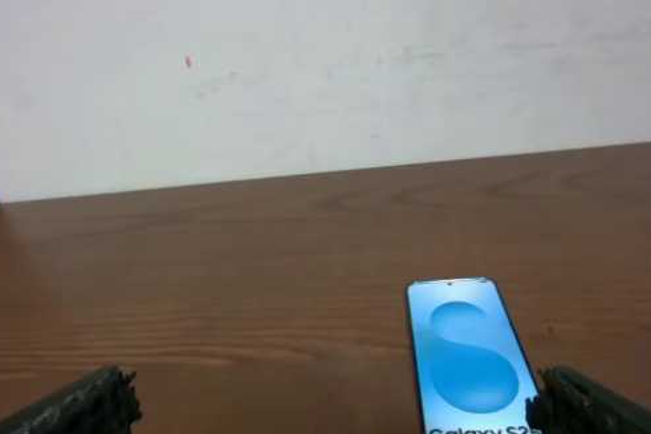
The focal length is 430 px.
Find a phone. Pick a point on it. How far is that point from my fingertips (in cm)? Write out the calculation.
Where the fingertips would meet: at (326, 391), depth ≈ 9.5 cm
Phone: at (476, 384), depth ≈ 27.7 cm
Forward = object depth - fingertip depth = 27.7 - 9.5 = 18.2 cm
Right of the fingertips ≈ 9.5 cm
Down from the fingertips ≈ 6.0 cm
Total distance = √(forward² + right² + down²) = √(18.2² + 9.5² + 6.0²) = 21.4 cm
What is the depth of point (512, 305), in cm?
34.5
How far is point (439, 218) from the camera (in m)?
0.473
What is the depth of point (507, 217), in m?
0.460
